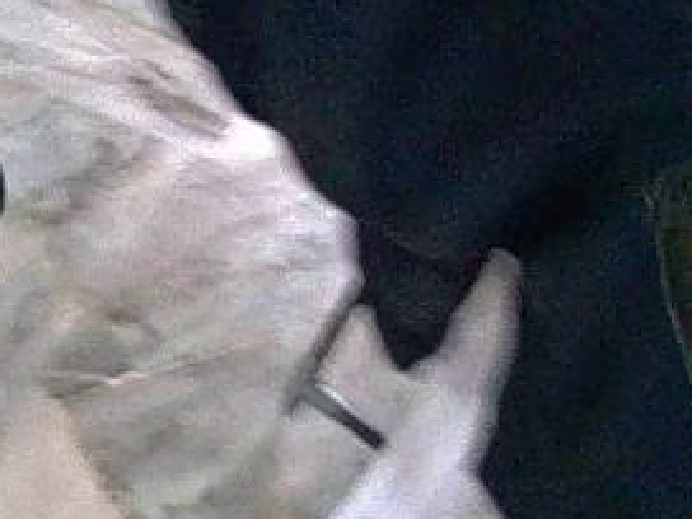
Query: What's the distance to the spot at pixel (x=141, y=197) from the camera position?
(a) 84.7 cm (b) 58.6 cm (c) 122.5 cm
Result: c
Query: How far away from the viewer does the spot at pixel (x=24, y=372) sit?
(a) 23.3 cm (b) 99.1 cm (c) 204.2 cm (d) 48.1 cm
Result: b
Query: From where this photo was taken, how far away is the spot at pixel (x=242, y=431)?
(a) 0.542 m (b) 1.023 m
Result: b
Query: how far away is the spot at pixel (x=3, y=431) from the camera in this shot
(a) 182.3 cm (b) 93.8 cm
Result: b
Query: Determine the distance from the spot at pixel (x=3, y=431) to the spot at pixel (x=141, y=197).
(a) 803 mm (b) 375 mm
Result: b
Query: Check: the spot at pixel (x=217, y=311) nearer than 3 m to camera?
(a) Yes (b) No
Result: a
